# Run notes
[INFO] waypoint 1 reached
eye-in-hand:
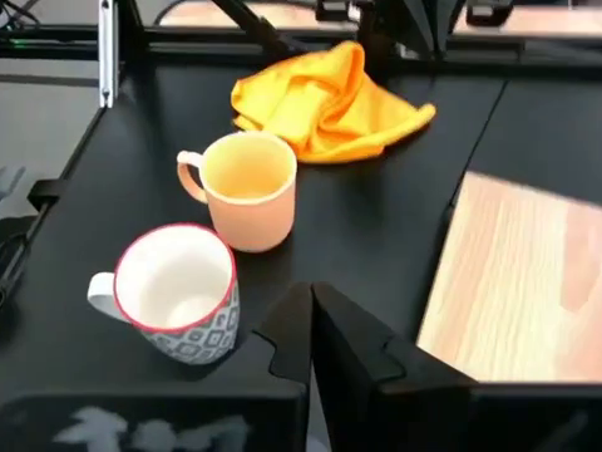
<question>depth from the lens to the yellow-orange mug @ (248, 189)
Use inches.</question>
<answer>16.2 inches</answer>
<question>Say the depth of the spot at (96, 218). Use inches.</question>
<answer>16.9 inches</answer>
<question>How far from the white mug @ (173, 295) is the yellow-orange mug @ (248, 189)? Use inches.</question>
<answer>6.5 inches</answer>
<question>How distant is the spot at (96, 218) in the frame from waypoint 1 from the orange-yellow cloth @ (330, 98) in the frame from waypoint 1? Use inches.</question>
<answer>12.2 inches</answer>
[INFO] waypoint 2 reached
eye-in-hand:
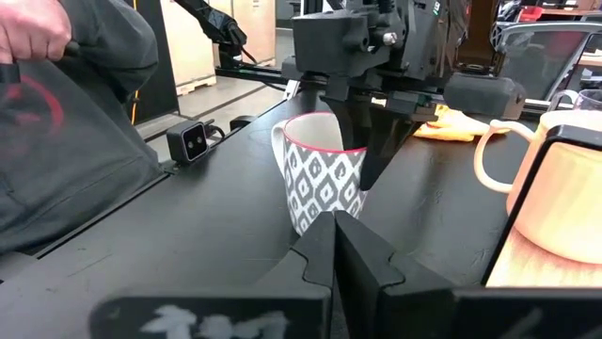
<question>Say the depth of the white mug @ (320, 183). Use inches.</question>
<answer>9.9 inches</answer>
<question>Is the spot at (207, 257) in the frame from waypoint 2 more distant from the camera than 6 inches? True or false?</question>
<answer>True</answer>
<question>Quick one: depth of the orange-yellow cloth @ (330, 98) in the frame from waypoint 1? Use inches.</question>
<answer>20.0 inches</answer>
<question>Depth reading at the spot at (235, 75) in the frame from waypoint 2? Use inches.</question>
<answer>33.0 inches</answer>
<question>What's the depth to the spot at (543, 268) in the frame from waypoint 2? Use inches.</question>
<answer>8.5 inches</answer>
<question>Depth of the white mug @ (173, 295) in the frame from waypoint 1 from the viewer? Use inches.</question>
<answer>10.8 inches</answer>
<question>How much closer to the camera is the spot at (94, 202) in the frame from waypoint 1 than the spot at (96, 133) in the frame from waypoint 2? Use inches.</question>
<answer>6.7 inches</answer>
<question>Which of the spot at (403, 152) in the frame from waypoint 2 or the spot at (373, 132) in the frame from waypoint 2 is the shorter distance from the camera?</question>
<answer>The spot at (373, 132) in the frame from waypoint 2</answer>
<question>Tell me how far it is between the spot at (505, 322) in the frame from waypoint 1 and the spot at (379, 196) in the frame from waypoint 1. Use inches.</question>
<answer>7.2 inches</answer>
